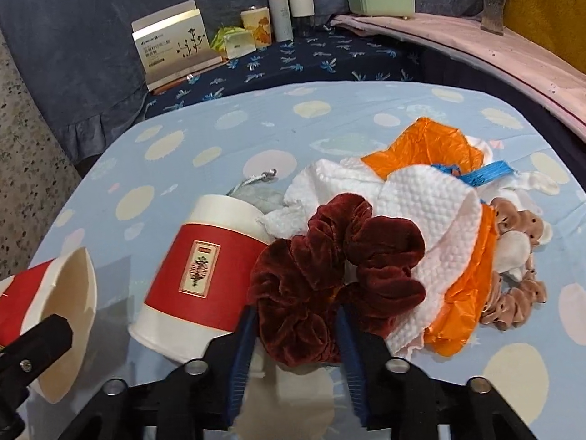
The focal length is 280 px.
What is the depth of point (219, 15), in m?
0.621
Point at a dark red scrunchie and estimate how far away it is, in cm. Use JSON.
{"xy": [297, 290], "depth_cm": 11.6}
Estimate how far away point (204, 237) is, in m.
0.136
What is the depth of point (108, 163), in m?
0.347
